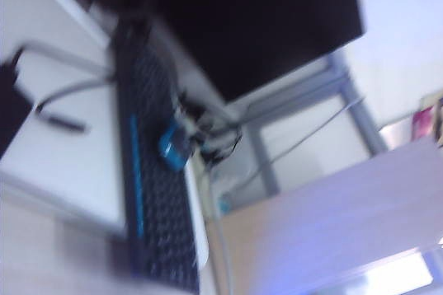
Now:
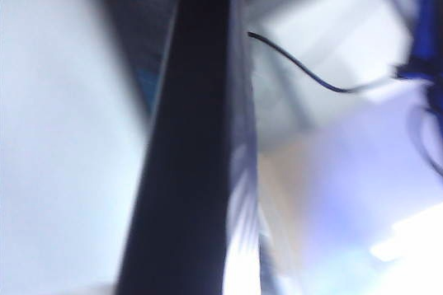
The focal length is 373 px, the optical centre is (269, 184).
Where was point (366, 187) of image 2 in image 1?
[310, 245]
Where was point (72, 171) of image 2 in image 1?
[61, 140]
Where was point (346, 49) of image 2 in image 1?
[316, 146]
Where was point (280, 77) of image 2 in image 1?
[262, 163]
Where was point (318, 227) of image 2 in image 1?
[268, 277]
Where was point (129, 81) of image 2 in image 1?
[119, 117]
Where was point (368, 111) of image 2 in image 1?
[318, 186]
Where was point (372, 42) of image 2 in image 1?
[336, 143]
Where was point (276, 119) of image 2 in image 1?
[255, 195]
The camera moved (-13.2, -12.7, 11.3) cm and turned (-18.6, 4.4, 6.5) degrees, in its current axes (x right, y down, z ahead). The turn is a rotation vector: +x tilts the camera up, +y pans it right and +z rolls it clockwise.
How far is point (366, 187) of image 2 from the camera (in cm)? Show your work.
Same point in image 1: (310, 245)
Lens distortion: small
With the camera's turn undone = (310, 245) rotated by (18.6, -4.4, -6.5) degrees = (281, 120)
Parallax in x = 281 - 366 = -85 px
Pixels from centre = 281 - 269 = 12 px
Depth = (focal length * move right - pixels from centre * move ahead) / parallax = (373 * (-13.2) - 12 * 11.3) / (-85) = (-4923.6 - 135.6) / (-85) = -5059.2 / (-85) = 59.5 cm
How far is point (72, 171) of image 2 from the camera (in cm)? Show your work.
Same point in image 1: (61, 140)
Lens distortion: small
With the camera's turn undone = (61, 140) rotated by (18.6, -4.4, -6.5) degrees = (-11, 32)
Parallax in y = 32 - 171 = -139 px
Pixels from centre = 32 - 184 = -152 px
Depth = (focal length * move down - pixels from centre * move ahead) / parallax = (373 * (-12.7) - (-152) * 11.3) / (-139) = (-4737.1 - (-1717.6)) / (-139) = -3019.5 / (-139) = 21.7 cm
